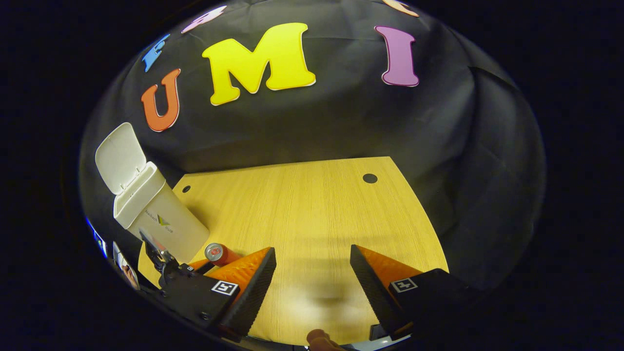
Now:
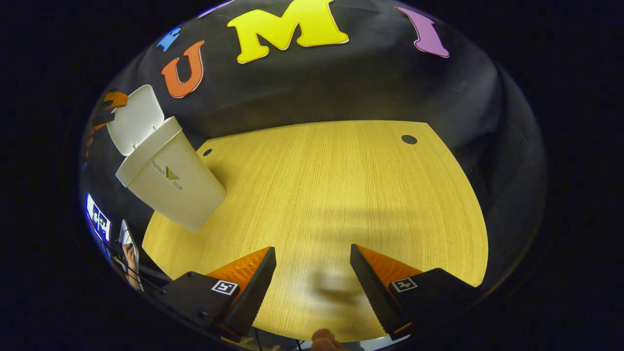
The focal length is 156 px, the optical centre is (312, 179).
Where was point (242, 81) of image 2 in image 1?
[215, 122]
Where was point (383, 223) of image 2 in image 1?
[344, 258]
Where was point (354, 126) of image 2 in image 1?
[319, 167]
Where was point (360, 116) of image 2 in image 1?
[324, 157]
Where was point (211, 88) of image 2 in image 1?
[188, 127]
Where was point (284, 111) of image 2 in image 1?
[255, 154]
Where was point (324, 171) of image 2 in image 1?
[292, 215]
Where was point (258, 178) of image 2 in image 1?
[236, 220]
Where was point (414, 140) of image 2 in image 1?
[375, 179]
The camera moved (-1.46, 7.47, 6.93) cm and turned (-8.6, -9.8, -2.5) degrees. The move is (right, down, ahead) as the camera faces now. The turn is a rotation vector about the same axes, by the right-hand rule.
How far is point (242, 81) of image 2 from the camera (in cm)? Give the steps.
Match in image 1: (215, 122)
Lens distortion: too large to triangulate
Estimated depth: about 40.3 cm
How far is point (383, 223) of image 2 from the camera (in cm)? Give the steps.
Match in image 1: (344, 258)
Lens distortion: too large to triangulate
Estimated depth: about 28.4 cm
